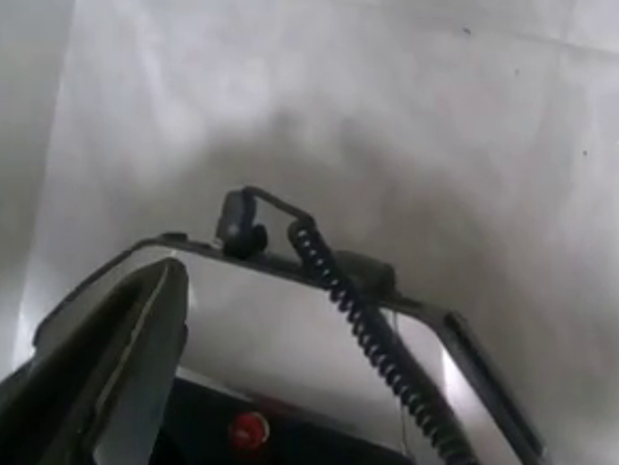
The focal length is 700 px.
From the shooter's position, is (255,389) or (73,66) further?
(73,66)

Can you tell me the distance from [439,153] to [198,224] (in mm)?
289

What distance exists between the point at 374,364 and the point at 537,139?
0.304 metres

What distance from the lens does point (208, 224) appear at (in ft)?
2.621

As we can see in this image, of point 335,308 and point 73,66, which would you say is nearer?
point 335,308

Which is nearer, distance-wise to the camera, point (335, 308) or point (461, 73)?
point (335, 308)

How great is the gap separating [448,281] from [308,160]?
19.1 centimetres

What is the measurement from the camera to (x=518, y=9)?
0.636 metres

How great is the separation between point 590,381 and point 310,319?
33.0cm

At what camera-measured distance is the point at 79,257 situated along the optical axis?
34.87 inches

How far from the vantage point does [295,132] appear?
0.739m

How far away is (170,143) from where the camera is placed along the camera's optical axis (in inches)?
31.76

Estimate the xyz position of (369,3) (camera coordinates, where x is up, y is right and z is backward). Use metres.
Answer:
(0.221, 0.061, -0.692)

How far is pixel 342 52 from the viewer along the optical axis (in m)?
0.708

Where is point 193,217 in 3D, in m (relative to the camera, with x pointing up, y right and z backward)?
(0.015, -0.126, -0.807)

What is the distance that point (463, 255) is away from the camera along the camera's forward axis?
26.74 inches

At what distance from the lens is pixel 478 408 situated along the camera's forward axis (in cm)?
43.7

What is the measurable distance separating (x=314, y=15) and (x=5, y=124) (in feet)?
1.271

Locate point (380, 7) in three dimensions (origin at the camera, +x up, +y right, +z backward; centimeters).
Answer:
(21.6, 7.1, -68.8)

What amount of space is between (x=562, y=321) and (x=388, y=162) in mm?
232

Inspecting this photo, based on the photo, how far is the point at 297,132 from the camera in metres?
0.738
